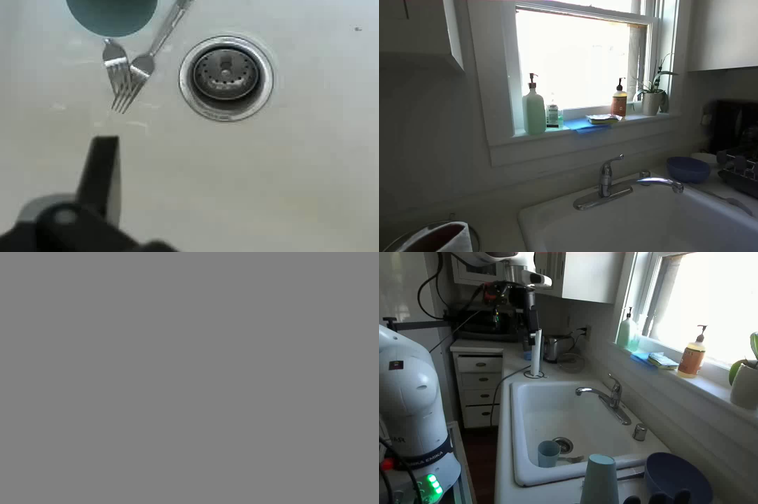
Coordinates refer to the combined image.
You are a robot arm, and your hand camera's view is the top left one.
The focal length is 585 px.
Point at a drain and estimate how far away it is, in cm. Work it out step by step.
Pixel: (225, 77)
Endpoints: (179, 78), (271, 78)
Size in pixels = 271 - 179 = 92 px
Physical size ~ 8.6 cm
Depth = focal length * physical size / size in pixels = 585 * 8.6 / 92 = 54.7 cm
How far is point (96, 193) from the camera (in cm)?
12.7
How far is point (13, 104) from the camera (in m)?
0.588
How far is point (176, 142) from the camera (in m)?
0.584
